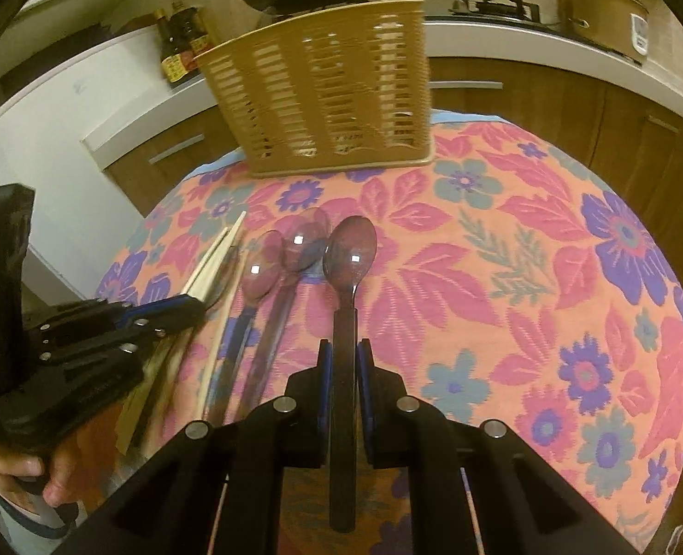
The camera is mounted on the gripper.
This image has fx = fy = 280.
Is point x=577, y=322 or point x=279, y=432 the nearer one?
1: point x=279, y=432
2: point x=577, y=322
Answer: 1: point x=279, y=432
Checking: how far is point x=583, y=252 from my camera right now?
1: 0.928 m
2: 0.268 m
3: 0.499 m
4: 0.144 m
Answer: 4: 0.144 m
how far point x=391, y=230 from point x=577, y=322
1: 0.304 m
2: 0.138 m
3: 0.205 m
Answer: 2: 0.138 m
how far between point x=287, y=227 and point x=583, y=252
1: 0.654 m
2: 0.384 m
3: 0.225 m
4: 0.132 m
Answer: 3: 0.225 m
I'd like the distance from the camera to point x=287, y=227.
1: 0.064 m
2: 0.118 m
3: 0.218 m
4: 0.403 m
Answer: 3: 0.218 m
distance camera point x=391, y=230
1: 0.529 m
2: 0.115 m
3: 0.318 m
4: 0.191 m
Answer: 4: 0.191 m
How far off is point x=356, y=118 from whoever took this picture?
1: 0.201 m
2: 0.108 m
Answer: 1: 0.201 m
